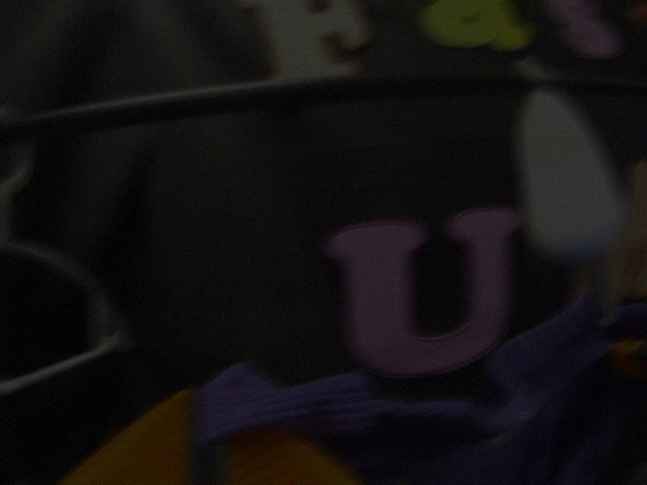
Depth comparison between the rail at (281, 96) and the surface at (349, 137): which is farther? The surface at (349, 137)
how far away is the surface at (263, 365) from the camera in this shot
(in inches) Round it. Around 21 in
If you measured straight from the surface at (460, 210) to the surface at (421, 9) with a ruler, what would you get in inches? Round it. Around 17 in
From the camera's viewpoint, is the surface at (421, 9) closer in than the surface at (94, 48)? Nope
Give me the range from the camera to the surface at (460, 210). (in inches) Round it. Around 23 in
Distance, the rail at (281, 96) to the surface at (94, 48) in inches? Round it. Around 20 in
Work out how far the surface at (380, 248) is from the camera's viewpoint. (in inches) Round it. Around 23 in
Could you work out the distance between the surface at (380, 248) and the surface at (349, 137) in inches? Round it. Around 8 in
